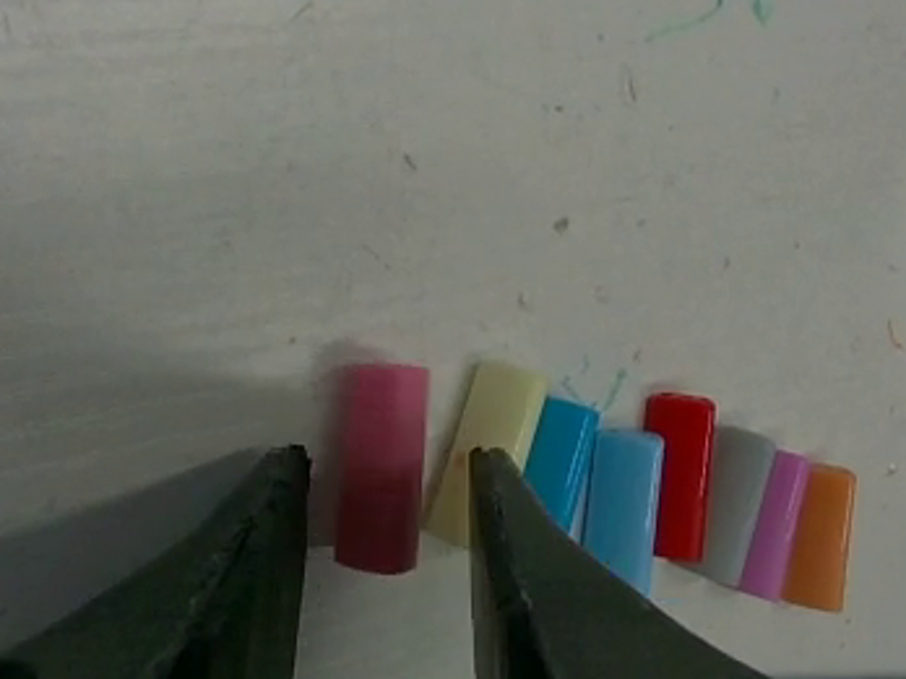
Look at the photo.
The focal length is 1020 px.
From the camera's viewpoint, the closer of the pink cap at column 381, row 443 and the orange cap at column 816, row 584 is the pink cap.
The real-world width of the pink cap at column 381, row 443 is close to 1.2 cm.
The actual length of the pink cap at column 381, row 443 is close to 3.1 cm.
